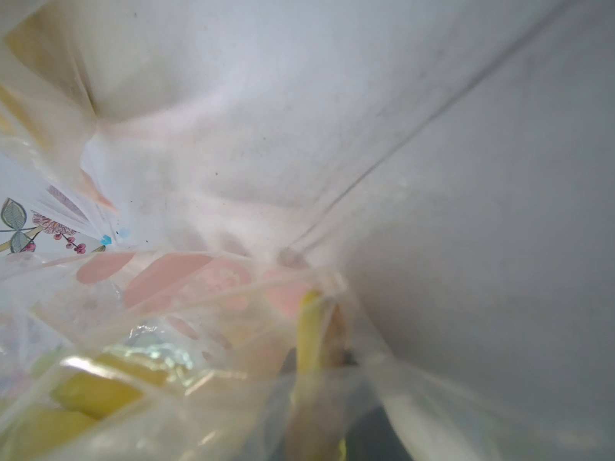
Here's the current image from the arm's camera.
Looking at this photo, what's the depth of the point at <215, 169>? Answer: about 9.7 cm
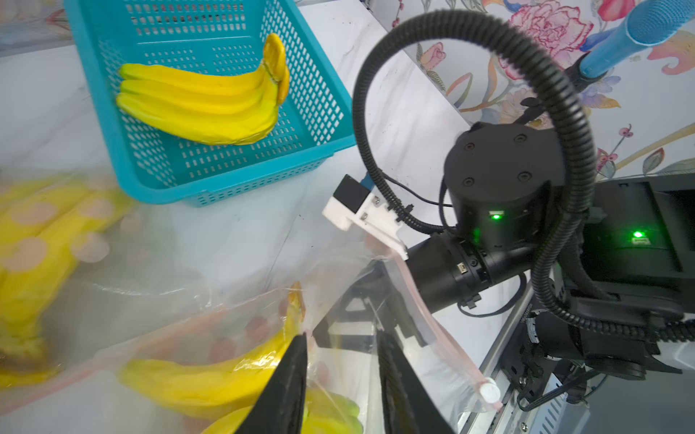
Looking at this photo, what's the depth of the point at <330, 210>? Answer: about 23.0 cm
